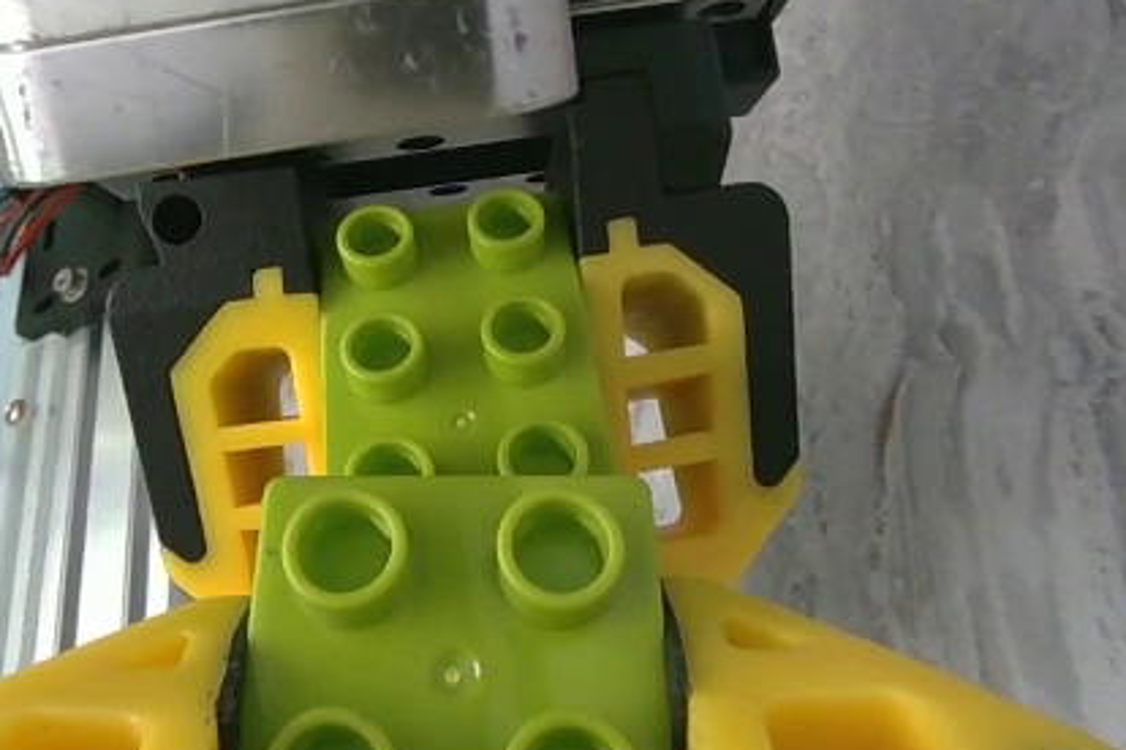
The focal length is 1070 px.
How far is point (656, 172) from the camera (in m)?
0.13
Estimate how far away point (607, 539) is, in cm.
8.1
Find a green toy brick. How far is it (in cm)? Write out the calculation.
Location: (455, 688)
Endpoints: (243, 687), (667, 687)
Span in the image = 667 − 243 = 424 px
Physical span ≈ 3.1 cm
Depth = focal length × physical span ÷ span in the image = 1070 × 3.1 ÷ 424 = 7.8 cm
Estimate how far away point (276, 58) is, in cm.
6.9
